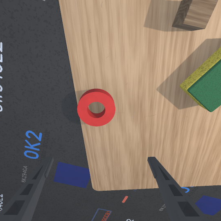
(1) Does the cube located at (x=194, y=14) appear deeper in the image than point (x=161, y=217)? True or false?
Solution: false
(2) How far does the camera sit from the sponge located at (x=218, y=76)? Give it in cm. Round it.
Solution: approx. 21 cm
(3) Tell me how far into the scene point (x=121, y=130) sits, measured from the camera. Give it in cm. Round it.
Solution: approx. 28 cm
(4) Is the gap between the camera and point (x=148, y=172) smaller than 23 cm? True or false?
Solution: false
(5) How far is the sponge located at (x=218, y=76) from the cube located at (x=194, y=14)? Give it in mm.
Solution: approx. 95 mm
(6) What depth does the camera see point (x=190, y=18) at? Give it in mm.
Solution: approx. 178 mm
